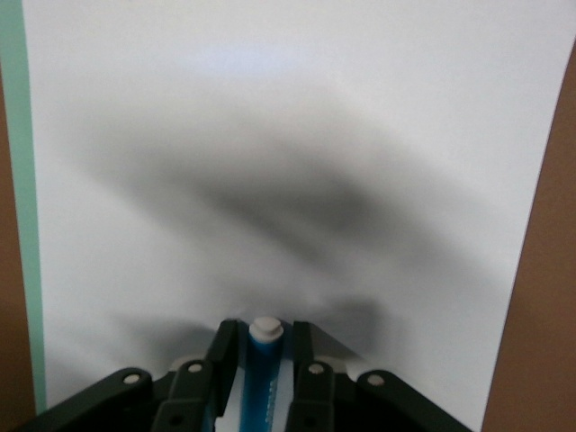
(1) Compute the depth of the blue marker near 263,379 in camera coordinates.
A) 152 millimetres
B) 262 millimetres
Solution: A
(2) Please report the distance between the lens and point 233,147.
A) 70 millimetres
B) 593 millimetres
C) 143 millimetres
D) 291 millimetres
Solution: C
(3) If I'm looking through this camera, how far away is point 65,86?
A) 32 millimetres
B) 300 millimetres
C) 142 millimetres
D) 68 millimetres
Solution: C
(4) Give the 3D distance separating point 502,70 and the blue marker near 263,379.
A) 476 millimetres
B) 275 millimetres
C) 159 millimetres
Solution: C
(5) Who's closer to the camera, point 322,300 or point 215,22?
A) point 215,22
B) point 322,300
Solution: A
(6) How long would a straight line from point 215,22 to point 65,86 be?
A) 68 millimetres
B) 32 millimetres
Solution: A
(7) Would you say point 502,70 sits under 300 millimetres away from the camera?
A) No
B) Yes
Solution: B
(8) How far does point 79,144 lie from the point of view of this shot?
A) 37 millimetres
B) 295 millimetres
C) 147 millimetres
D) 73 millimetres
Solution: C
